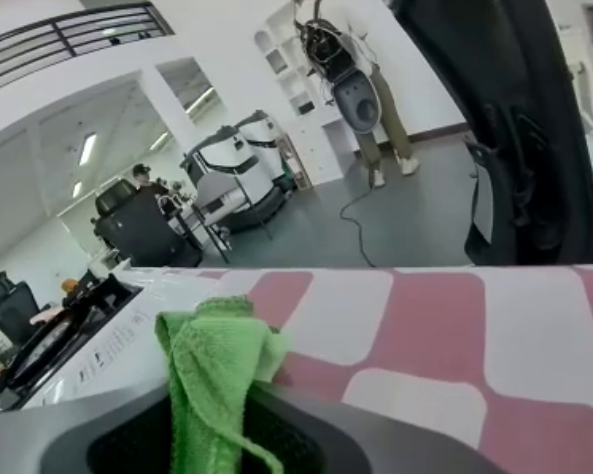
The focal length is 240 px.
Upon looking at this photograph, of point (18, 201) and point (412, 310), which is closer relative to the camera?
point (412, 310)

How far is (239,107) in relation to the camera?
10.202 feet

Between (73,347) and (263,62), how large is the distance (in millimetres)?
3247

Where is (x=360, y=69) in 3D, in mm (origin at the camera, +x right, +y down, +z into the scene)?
(507, -1160, 1598)

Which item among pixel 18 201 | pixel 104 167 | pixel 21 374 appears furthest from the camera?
pixel 104 167

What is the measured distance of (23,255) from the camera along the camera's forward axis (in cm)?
263.9

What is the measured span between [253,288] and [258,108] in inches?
129.02

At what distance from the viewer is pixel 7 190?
6.434 feet

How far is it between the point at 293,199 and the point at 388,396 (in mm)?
2725

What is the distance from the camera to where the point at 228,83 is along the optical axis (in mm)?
2944

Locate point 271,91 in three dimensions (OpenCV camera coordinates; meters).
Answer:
(-0.217, -1.795, 2.803)

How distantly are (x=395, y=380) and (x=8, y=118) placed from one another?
10.046 ft

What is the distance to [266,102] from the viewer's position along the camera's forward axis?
291.8 centimetres

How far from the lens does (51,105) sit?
1.477 m

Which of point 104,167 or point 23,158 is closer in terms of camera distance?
point 23,158

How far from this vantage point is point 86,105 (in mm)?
2307

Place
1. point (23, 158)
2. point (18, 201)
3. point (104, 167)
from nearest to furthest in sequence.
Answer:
1. point (23, 158)
2. point (18, 201)
3. point (104, 167)

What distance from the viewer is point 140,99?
3.273 metres

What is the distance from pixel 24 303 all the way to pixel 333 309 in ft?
6.573

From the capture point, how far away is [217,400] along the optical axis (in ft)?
0.208

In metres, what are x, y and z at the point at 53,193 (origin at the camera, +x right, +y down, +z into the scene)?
(-4.417, -1.016, 2.972)

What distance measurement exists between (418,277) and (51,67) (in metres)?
3.356

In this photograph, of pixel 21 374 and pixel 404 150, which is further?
pixel 404 150
